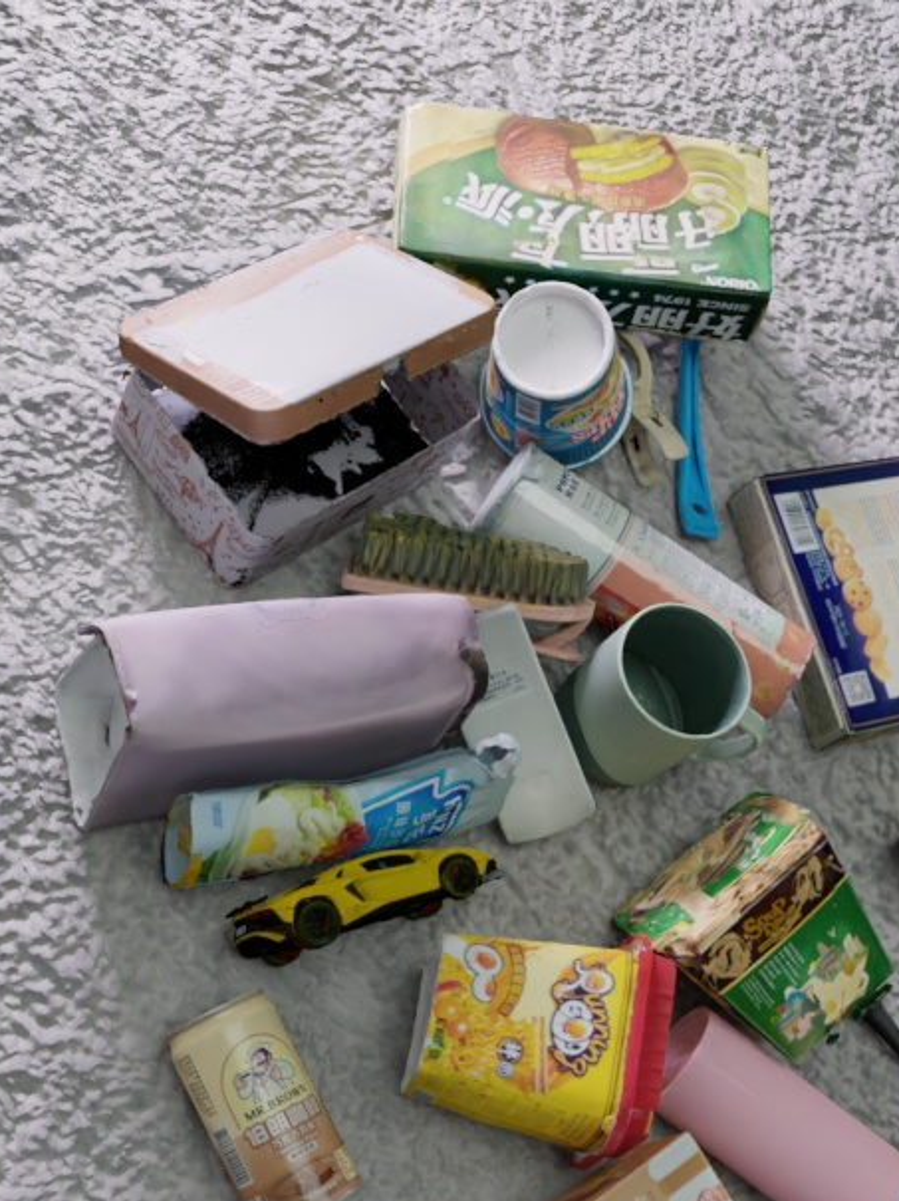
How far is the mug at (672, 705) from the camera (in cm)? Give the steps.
Edges: (564, 720), (749, 667)
Real span parallel to the image plane ≈ 11.3 cm
Apparent span = sqrt((749 - 564)^2 + (720 - 667)^2) = 192 px
Focal length ≈ 1820 px
Distance = focal length * real span / apparent span = 1820 * 11.3 / 192 = 107.1 cm
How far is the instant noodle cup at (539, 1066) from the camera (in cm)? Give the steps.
Edges: (410, 1050), (667, 1050)
Real span parallel to the image plane ≈ 13.7 cm
Apparent span = 667 - 410 = 257 px
Distance = focal length * real span / apparent span = 1820 * 13.7 / 257 = 97.0 cm
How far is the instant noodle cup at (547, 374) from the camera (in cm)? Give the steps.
Edges: (567, 281), (567, 468)
Real span parallel to the image plane ≈ 11.2 cm
Apparent span = 468 - 281 = 187 px
Distance = focal length * real span / apparent span = 1820 * 11.2 / 187 = 109.0 cm
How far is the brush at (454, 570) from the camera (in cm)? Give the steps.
Edges: (355, 538), (592, 616)
Real span parallel to the image plane ≈ 14.4 cm
Apparent span = sqrt((592 - 355)^2 + (616 - 538)^2) = 250 px
Distance = focal length * real span / apparent span = 1820 * 14.4 / 250 = 104.8 cm
